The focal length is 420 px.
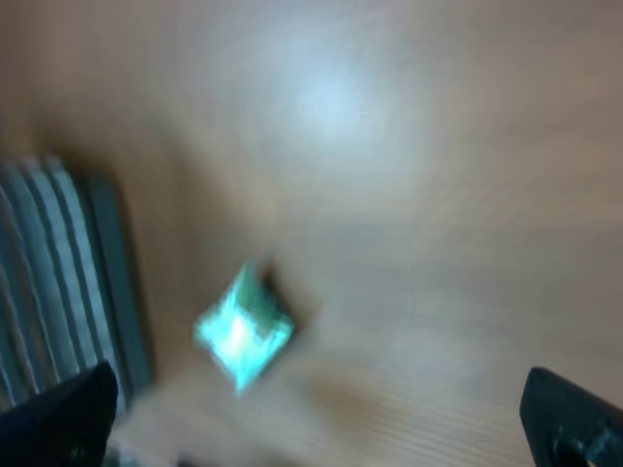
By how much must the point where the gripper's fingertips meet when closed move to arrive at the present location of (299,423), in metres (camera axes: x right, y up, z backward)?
(-0.014, -0.154, -0.323)

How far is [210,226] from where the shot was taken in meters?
0.427

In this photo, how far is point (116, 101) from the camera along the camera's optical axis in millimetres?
478

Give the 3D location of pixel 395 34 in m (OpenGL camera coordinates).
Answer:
(0.055, 0.131, -0.274)

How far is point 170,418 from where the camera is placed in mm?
573

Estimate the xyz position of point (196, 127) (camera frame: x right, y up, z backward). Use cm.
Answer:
(-11.1, 10.2, -40.7)

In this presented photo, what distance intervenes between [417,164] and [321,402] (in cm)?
24.0

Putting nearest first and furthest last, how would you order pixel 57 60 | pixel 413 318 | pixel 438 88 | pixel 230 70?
1. pixel 438 88
2. pixel 413 318
3. pixel 230 70
4. pixel 57 60

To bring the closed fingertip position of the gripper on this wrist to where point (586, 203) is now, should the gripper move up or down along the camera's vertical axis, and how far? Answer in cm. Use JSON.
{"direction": "up", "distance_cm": 5.2}

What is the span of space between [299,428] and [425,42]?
0.362 metres

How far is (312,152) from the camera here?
33.4 cm

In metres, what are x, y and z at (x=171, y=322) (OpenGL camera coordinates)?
(-0.169, -0.108, -0.514)

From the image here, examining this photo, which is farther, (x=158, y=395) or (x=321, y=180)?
(x=158, y=395)

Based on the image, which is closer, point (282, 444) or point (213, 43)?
point (213, 43)

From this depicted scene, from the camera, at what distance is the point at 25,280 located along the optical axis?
0.445 m

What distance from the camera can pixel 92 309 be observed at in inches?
19.95

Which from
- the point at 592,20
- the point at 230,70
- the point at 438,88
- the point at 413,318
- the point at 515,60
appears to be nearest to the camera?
the point at 592,20

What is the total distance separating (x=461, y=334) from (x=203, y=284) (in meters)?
0.278

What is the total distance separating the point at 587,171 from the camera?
22.7cm

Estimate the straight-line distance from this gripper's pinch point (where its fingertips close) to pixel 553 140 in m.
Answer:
0.212

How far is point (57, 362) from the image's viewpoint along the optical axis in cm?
47.7

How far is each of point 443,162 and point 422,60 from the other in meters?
0.067

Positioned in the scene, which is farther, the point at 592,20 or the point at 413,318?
the point at 413,318

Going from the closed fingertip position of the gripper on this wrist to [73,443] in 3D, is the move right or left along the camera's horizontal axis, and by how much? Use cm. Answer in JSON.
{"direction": "left", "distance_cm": 4.7}

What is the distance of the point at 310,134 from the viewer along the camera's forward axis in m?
0.331

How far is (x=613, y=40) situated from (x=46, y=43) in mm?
612

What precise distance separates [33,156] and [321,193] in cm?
52.9
